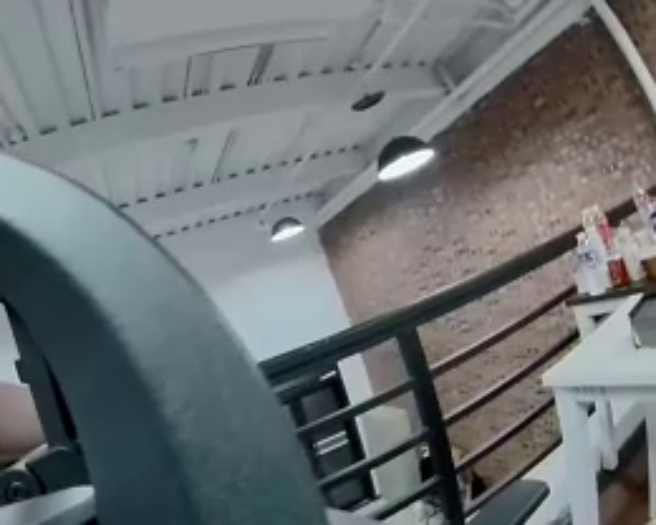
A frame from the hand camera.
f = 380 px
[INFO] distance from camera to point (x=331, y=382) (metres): 7.4
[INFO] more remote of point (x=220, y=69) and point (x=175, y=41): point (x=220, y=69)
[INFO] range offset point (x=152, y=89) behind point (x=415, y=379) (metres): 1.3
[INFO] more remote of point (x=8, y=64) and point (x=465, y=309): point (x=465, y=309)
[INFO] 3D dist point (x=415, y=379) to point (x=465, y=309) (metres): 4.1
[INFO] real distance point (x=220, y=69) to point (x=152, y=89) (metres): 0.6
